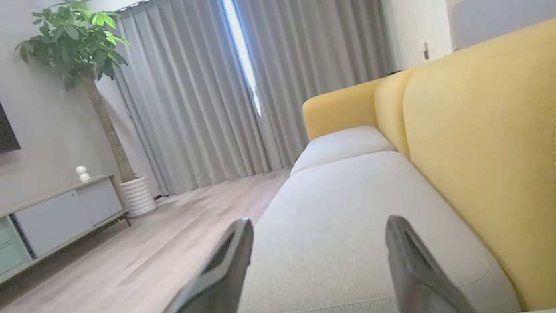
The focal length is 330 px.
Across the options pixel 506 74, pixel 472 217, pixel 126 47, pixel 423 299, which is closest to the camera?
pixel 423 299

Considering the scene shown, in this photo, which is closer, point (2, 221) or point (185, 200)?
point (2, 221)

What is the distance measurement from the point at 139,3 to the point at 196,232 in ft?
8.895

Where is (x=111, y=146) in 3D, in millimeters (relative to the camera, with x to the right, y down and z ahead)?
(-1561, -77, 3326)

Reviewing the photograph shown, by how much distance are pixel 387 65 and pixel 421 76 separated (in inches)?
94.16

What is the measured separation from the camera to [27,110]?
2.842 meters

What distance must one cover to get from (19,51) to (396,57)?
3.162 meters

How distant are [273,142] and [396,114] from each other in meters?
2.265

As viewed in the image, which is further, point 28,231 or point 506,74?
point 28,231

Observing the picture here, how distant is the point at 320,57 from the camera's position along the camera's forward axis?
3482 mm

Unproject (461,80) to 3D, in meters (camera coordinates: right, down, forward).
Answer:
(0.375, -0.157, 0.664)

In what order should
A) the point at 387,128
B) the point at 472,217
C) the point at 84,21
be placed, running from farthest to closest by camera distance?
the point at 84,21 → the point at 387,128 → the point at 472,217

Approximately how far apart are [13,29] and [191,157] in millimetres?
1820

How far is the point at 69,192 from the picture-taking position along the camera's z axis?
8.295 ft

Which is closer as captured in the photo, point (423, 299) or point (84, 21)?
point (423, 299)

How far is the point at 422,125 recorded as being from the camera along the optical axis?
1.052 metres

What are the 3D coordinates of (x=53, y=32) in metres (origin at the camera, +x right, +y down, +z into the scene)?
(-1.823, -1.002, 3.011)

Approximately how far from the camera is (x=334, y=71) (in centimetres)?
347.1

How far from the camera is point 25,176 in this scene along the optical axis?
2.643 meters

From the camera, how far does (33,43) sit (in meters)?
2.975

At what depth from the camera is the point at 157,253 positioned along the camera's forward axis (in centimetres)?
209.3

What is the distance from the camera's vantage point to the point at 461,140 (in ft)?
2.168

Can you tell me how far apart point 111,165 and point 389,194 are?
10.741 ft
